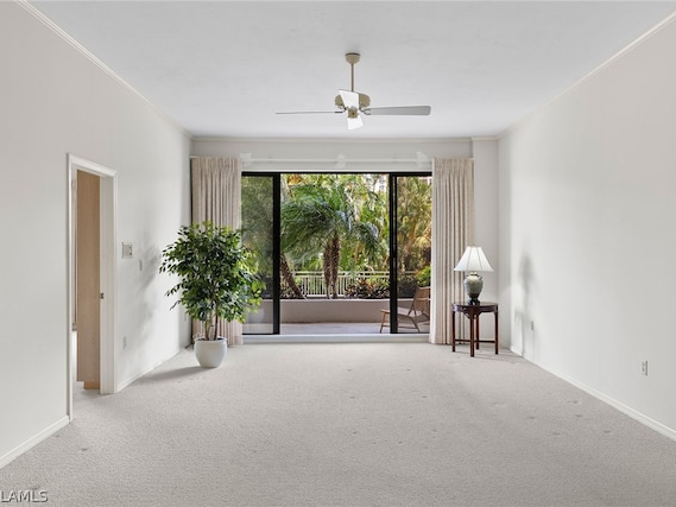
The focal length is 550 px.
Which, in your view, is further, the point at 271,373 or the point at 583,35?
the point at 271,373

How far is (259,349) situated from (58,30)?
4.20m

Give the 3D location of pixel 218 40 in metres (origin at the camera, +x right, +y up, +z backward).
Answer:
(-0.84, 1.49, -3.84)

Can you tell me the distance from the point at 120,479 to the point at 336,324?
657 centimetres

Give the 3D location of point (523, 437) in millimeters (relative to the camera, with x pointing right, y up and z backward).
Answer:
(1223, -1215, -3590)

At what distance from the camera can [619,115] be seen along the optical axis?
417 centimetres

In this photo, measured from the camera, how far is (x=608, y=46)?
13.1 feet

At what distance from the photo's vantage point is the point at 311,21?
354 cm

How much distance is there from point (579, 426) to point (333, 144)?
4712 millimetres

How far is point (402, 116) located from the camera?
5.98 meters

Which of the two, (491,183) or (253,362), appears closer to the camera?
(253,362)

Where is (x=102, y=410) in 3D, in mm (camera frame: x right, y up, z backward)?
(-1814, -1210, -4229)

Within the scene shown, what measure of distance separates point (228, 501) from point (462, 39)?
329cm

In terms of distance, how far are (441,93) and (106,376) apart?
395 centimetres

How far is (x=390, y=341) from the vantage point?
7329 millimetres

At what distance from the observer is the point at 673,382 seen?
3.55 metres

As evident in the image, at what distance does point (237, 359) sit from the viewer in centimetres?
620

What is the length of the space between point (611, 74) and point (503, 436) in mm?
2902

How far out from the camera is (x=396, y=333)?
7559 millimetres

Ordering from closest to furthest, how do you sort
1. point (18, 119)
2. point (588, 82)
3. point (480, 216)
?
point (18, 119), point (588, 82), point (480, 216)

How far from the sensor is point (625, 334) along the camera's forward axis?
410cm

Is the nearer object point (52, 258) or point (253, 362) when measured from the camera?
point (52, 258)

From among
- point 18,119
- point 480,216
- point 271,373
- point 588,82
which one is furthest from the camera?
point 480,216
